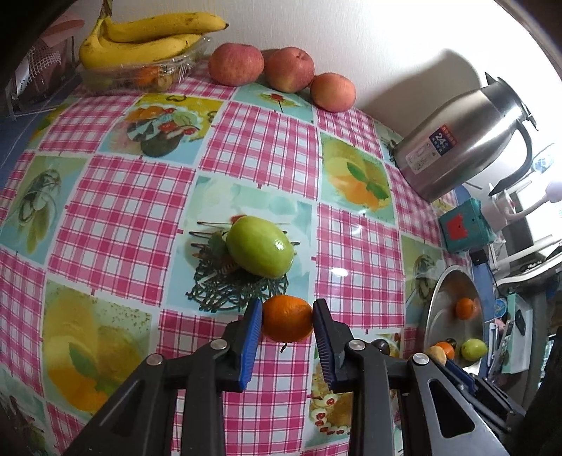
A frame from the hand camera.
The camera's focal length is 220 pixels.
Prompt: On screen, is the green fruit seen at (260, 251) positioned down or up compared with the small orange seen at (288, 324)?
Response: Up

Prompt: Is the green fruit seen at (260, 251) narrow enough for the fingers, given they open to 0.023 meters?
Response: No

